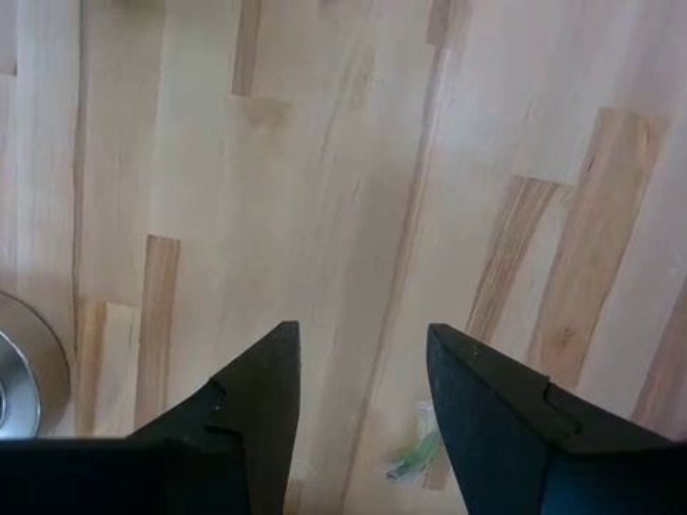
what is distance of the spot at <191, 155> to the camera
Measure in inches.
11.2 in
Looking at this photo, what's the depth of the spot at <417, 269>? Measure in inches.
12.0 in
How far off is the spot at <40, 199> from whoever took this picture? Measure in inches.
11.5 in
